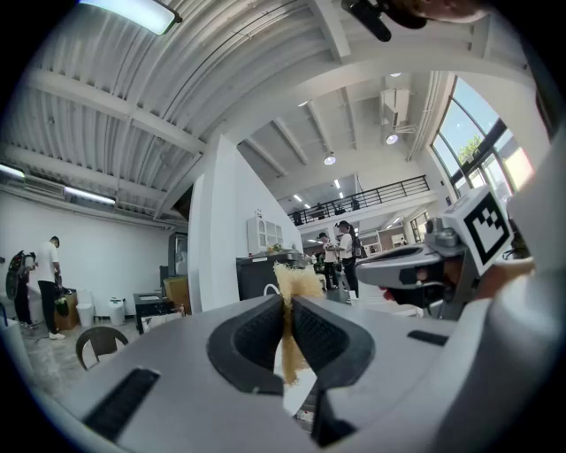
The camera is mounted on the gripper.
The sponge at [294, 286] and the spot at [403, 190] are 7.0 m apart.
The spot at [206, 218] and the spot at [349, 174] are 6.6 m apart.
The spot at [308, 111] and the spot at [198, 218] are 5.4 m apart.
The spot at [271, 188] and the spot at [390, 154] are 6.5 m apart.
The distance from the camera to the sponge at [294, 286] is 0.1 m.
Of the spot at [206, 218] and the spot at [308, 111], the shallower in depth is the spot at [206, 218].
Measured from the camera, the spot at [403, 190] is 4.5 m away.
The camera is separated from the spot at [198, 218] by 1.9 m.
